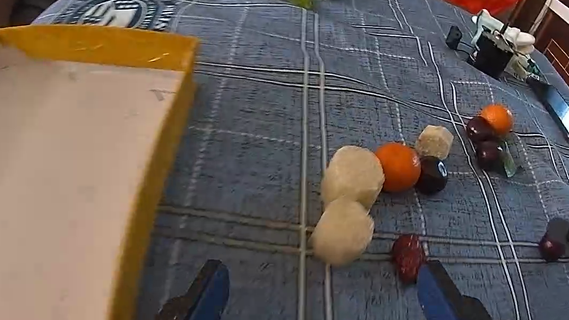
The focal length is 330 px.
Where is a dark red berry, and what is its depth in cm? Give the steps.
Position in the image: (408, 256)
Edge pixels: (393, 264), (425, 252)
Size in the image = sqrt((425 - 393)**2 + (264 - 252)**2) = 34 px
Real size ~ 2.1 cm
Distance from the camera = focal length * real size / size in the image = 330 * 2.1 / 34 = 20.4 cm
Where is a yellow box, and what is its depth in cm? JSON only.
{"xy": [165, 117], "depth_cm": 16.4}
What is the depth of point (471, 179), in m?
0.266
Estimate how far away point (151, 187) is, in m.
0.149
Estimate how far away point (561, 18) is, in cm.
100.4
